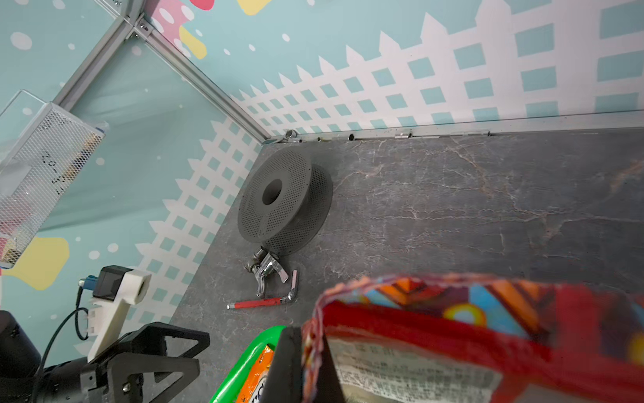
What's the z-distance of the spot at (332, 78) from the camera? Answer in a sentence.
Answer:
That's 47.7 centimetres.
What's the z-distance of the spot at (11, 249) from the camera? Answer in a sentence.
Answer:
That's 37.7 centimetres.
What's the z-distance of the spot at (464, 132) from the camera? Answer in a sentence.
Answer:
That's 40.3 centimetres.
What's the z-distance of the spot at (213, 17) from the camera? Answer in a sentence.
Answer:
That's 47.3 centimetres.
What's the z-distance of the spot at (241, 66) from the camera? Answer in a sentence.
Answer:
That's 57.2 centimetres.
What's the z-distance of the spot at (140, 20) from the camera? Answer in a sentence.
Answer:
That's 55.6 centimetres.
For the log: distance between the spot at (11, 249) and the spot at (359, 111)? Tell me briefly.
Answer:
roughly 63.5 centimetres
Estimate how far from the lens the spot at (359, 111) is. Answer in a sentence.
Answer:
That's 52.5 centimetres.
